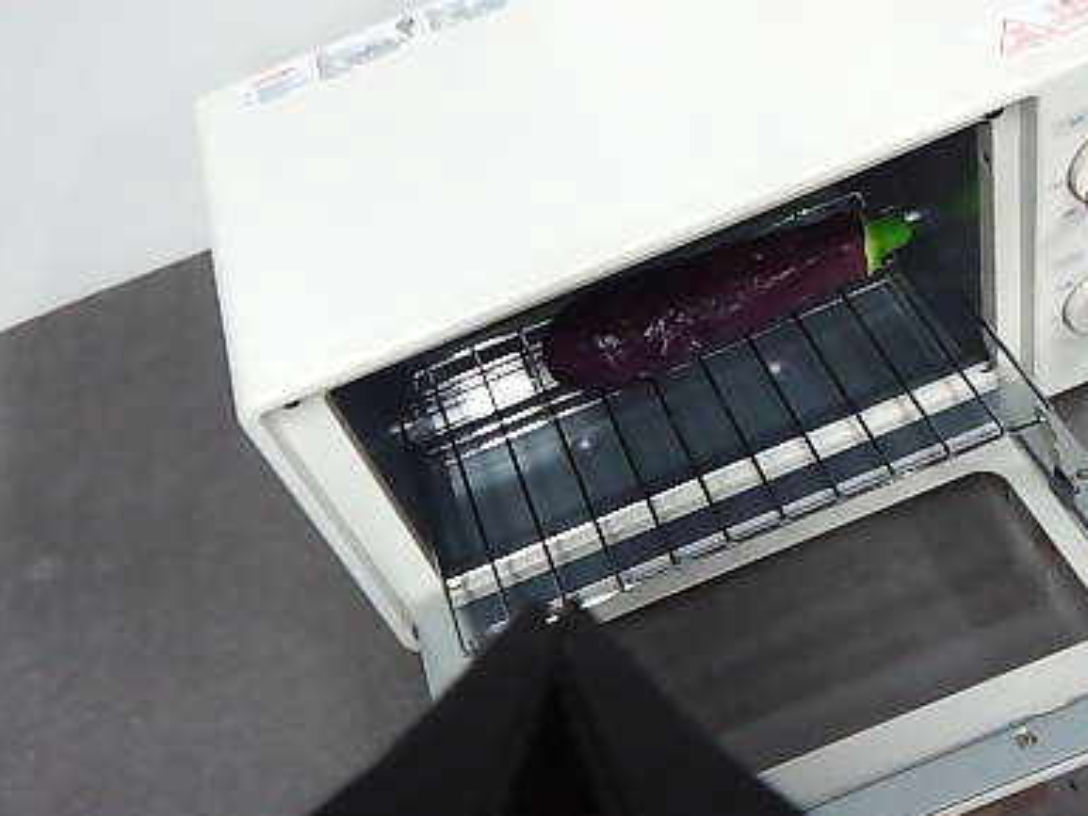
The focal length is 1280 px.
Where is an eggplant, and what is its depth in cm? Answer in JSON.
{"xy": [713, 306], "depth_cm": 53.8}
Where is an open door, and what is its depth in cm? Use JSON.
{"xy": [900, 642], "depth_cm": 54.3}
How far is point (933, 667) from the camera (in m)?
0.532
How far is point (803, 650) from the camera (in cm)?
55.2
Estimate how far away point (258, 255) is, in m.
0.494
